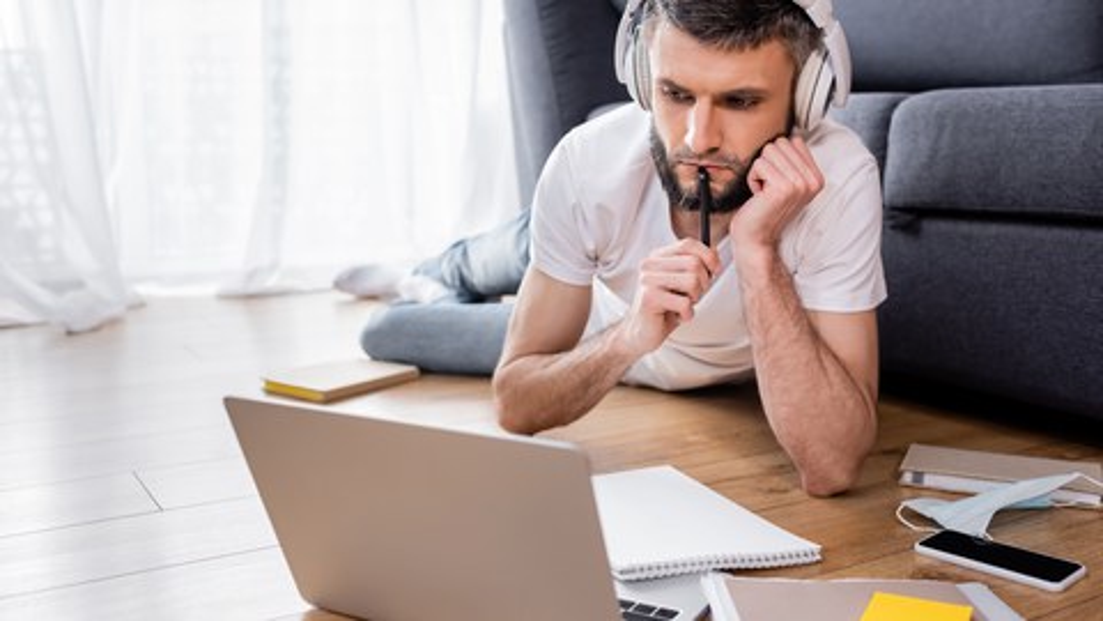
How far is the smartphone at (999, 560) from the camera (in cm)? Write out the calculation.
Edge pixels: (919, 540), (1077, 580)
Actual size parallel to the image plane ≈ 15.5 cm
Size in the image = √((1077 − 919)² + (580 − 540)²) = 163 px
Focal length ≈ 1270 px
Distance from the camera = focal length × actual size / size in the image = 1270 × 15.5 / 163 = 120.8 cm
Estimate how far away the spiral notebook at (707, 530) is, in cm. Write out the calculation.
Edge pixels: (609, 566), (820, 546)
Actual size parallel to the image plane ≈ 20.5 cm
Size in the image = √((820 − 609)² + (566 − 546)²) = 212 px
Distance from the camera = focal length × actual size / size in the image = 1270 × 20.5 / 212 = 122.8 cm
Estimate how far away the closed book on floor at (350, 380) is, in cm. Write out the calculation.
Edge pixels: (264, 391), (419, 370)
Actual size parallel to the image plane ≈ 24.7 cm
Size in the image = √((419 − 264)² + (391 − 370)²) = 156 px
Distance from the camera = focal length × actual size / size in the image = 1270 × 24.7 / 156 = 201.1 cm
